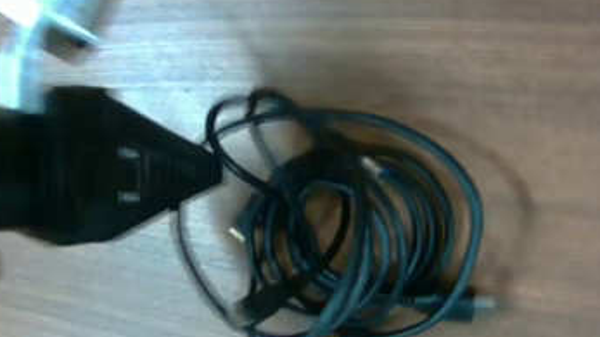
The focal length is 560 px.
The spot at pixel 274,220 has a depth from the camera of 34.9cm.
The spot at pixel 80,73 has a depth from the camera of 42.8cm.
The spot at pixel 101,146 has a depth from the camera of 23.9cm.
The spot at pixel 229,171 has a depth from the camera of 37.4cm.
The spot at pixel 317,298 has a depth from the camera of 33.7cm.
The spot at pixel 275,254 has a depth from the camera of 34.9cm.
